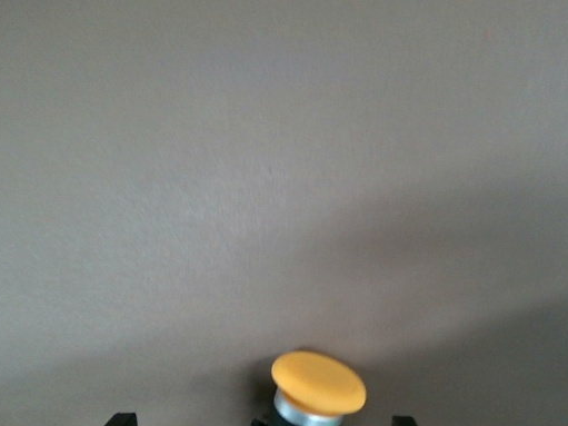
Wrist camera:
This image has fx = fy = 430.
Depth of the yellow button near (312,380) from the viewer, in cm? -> 16.6cm
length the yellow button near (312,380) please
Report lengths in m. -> 0.039m
